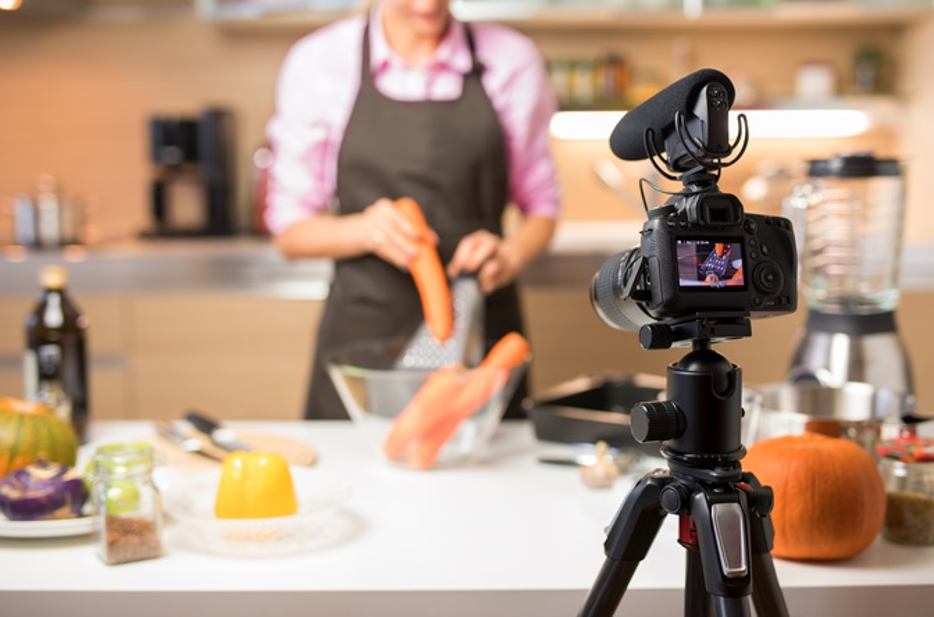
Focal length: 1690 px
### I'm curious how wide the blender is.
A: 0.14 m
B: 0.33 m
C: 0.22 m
A: 0.14 m

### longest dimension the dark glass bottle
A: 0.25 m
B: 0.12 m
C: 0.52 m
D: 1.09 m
A: 0.25 m

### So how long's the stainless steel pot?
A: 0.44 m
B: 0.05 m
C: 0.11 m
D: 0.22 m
D: 0.22 m

